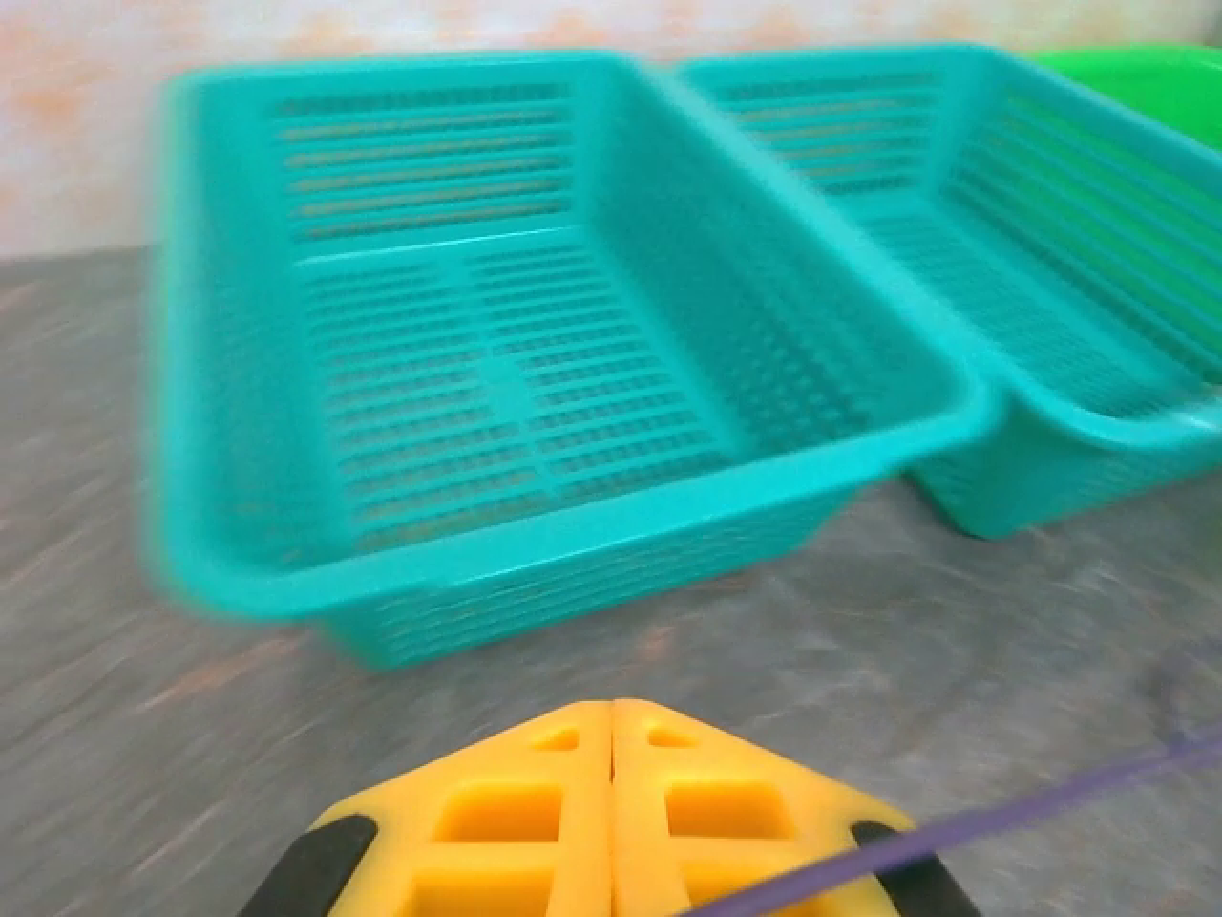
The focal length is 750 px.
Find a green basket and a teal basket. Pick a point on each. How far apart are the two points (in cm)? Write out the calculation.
Green basket: pixel (1169, 85), depth ≈ 59.6 cm
Teal basket: pixel (520, 354), depth ≈ 40.4 cm
Gap in the image plane ≈ 55.4 cm
Depth gap = 59.6 - 40.4 = 19.2 cm
Total distance = √(gap in the image plane² + depth gap²) = √(55.4² + 19.2²) = 58.6 cm
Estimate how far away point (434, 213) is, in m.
0.460
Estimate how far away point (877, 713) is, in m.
0.281
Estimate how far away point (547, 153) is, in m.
0.466
